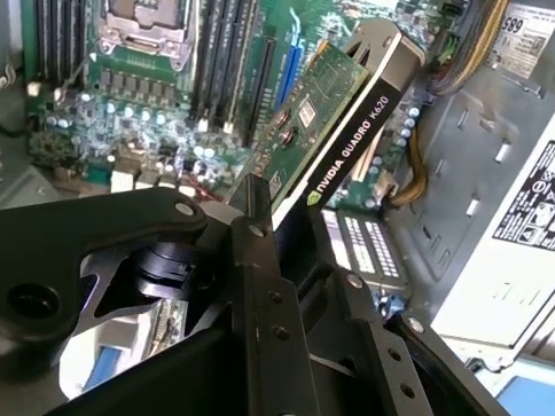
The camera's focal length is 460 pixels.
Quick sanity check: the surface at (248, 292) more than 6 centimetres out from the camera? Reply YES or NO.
YES
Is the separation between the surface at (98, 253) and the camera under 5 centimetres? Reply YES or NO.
NO
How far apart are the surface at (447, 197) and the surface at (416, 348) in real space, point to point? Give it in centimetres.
around 24.6 centimetres
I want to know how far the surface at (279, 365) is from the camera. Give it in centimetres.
around 7.4 centimetres
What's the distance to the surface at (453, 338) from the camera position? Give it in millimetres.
around 316 millimetres
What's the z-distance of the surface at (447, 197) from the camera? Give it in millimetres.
around 331 millimetres
